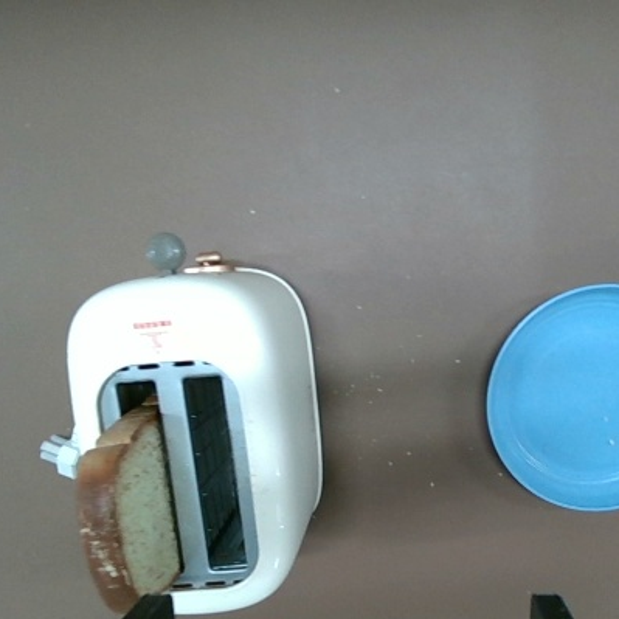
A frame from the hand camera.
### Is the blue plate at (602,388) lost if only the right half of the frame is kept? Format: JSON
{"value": "no"}

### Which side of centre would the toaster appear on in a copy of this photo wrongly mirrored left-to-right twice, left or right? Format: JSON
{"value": "left"}

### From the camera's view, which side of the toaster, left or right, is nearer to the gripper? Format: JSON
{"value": "right"}

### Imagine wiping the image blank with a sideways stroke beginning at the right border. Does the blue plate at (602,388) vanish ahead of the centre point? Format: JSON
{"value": "yes"}

